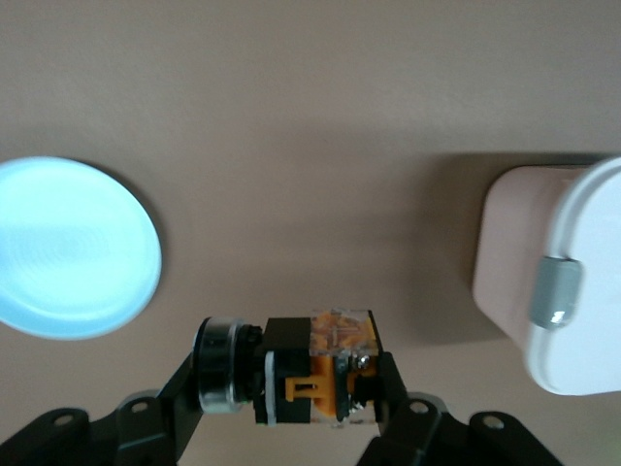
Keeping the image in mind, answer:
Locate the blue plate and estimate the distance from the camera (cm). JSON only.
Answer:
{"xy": [73, 247], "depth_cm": 37.7}

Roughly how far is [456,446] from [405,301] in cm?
38.8

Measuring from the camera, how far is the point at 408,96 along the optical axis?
407 mm

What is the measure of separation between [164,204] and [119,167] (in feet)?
0.18

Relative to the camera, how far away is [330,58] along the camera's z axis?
0.38 meters

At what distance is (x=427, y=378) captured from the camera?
524 millimetres

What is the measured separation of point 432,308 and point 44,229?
17.74 inches

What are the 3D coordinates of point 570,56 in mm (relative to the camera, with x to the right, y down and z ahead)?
(296, -208, 431)

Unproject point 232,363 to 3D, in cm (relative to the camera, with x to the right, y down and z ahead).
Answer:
(-2.9, 4.6, 13.5)

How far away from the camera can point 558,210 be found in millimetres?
316

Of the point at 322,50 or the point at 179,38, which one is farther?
the point at 322,50

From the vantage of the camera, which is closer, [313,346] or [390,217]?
[313,346]

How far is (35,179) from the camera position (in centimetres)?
35.2

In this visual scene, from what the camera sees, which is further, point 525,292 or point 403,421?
point 525,292

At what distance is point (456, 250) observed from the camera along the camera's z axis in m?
0.47

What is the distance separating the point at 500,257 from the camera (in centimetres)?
41.6

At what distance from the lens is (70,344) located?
0.41 meters

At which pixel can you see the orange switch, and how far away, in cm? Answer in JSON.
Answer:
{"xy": [319, 374], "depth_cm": 13.3}

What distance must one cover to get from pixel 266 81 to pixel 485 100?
24.9 centimetres
